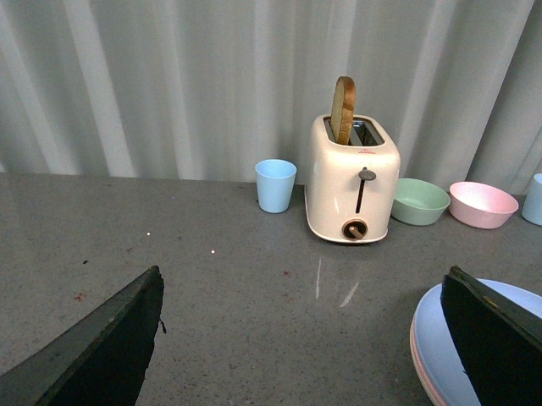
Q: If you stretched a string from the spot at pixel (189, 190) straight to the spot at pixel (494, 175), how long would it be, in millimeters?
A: 652
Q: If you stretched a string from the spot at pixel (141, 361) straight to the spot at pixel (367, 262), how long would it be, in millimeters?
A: 487
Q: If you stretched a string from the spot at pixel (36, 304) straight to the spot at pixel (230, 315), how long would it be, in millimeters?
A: 259
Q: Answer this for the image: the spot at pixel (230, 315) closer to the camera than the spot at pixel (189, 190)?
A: yes
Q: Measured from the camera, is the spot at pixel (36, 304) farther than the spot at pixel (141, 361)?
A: yes
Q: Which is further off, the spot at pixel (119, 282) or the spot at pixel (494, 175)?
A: spot at pixel (494, 175)
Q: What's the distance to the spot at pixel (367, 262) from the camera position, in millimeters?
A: 534
